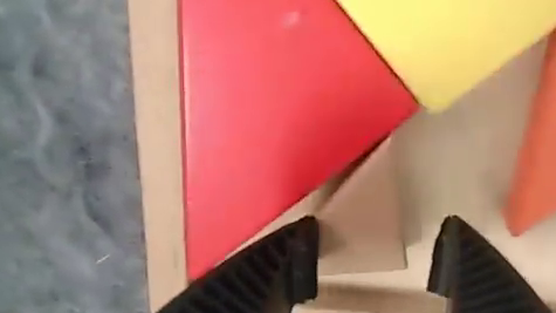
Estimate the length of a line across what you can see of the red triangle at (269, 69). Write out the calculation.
Physical size ≈ 4.1 cm
Opposite edges: (180, 72), (386, 66)
Size in pixels = sqrt((386 - 180)^2 + (72 - 66)^2) = 206 px
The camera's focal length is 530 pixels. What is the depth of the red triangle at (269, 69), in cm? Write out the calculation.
Distance = focal length * physical size / size in pixels = 530 * 4.1 / 206 = 10.5 cm
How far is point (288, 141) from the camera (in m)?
0.111
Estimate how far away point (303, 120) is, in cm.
11.0
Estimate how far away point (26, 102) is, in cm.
12.0
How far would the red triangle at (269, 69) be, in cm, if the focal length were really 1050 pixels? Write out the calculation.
Distance = focal length * physical size / size in pixels = 1050 * 4.1 / 206 = 20.9 cm
